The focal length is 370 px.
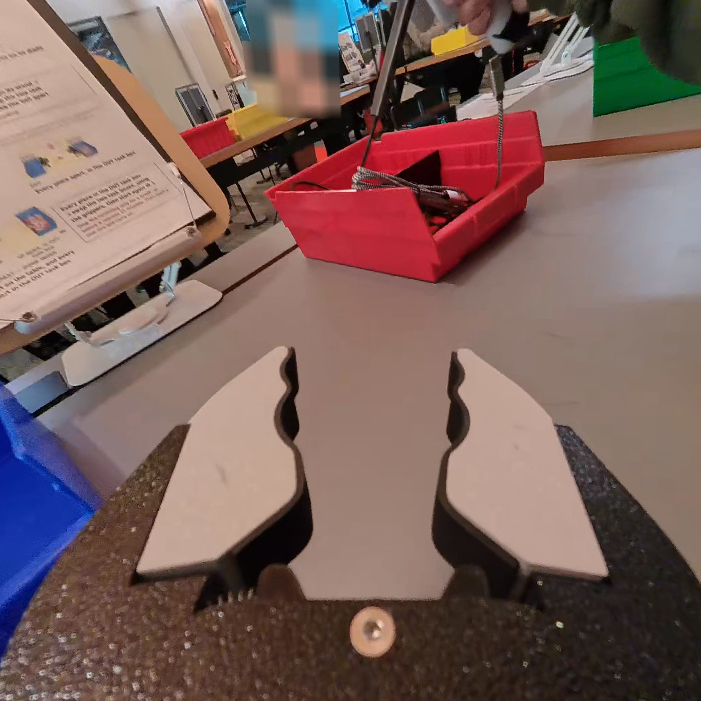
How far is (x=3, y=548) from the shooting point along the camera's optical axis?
0.293m

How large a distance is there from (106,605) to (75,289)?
1.464 ft

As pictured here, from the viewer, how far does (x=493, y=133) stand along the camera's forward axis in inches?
18.13

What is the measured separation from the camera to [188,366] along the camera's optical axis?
436mm

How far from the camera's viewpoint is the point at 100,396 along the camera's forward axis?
44.8 cm

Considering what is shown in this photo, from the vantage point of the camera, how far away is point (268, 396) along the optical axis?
0.100 metres

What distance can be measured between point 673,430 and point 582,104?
778 millimetres

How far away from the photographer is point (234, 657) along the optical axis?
44mm

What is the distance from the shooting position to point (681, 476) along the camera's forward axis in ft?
0.555

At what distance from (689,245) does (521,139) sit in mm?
221

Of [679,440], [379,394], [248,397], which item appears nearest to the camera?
[248,397]

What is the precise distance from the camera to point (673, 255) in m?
0.306

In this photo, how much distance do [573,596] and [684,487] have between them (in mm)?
177

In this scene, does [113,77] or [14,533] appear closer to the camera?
[14,533]

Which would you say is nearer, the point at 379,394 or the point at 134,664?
the point at 134,664

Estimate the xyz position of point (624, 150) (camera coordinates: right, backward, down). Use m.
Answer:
(0.388, -0.517, -0.276)

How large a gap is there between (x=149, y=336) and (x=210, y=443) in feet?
1.657

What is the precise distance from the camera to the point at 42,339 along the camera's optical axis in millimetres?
1812

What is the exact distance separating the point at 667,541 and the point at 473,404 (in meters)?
0.047

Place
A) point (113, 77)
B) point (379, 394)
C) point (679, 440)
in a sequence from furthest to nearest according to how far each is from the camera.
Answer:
1. point (113, 77)
2. point (379, 394)
3. point (679, 440)

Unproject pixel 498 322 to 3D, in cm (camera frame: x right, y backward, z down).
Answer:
(13.0, -31.3, -2.1)

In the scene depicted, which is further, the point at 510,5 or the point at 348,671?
the point at 510,5

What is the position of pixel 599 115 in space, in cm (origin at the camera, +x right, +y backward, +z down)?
(42.1, -62.4, -38.8)
